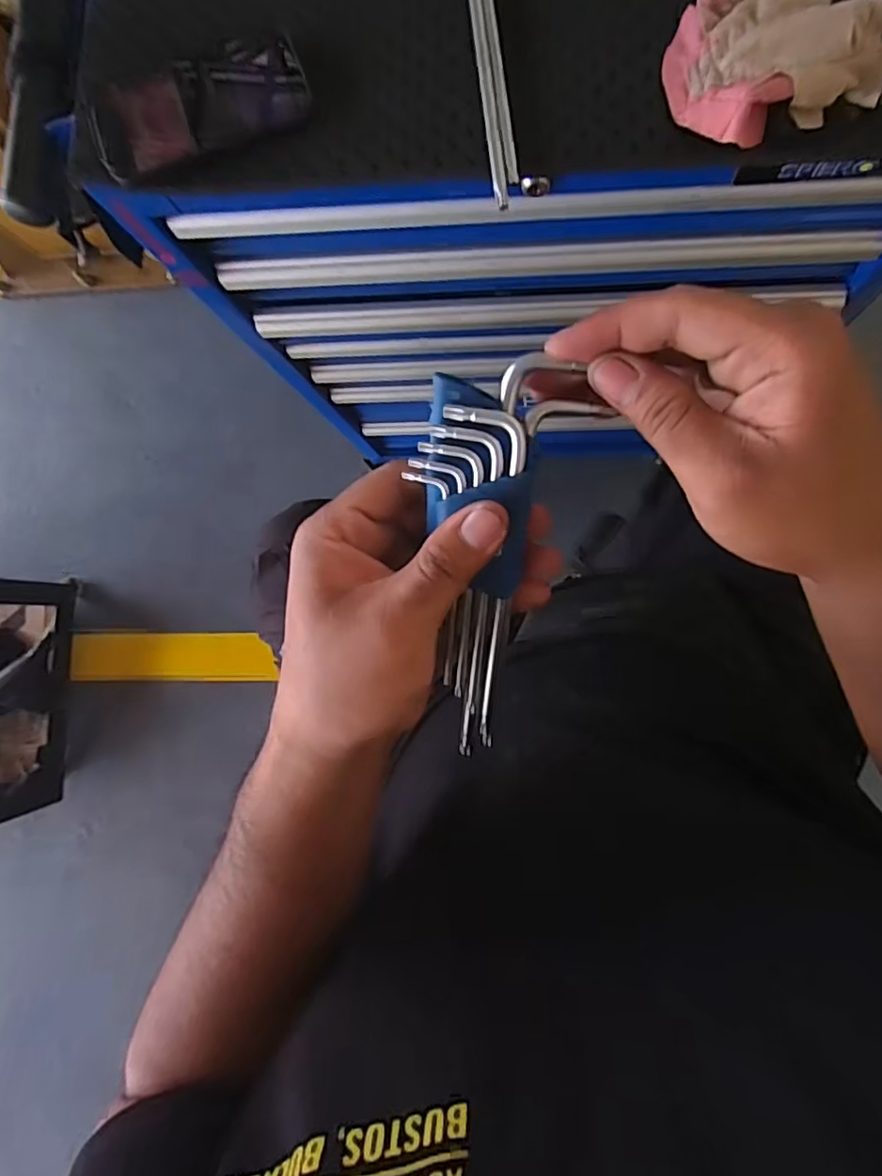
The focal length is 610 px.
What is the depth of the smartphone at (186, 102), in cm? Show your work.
Edges: (93, 144), (305, 72)
Real size across the line of sight ≈ 16.1 cm
Size in the image = sqrt((305 - 93)^2 + (144 - 72)^2) = 224 px
Distance from the camera = focal length * real size / size in the image = 610 * 16.1 / 224 = 43.8 cm
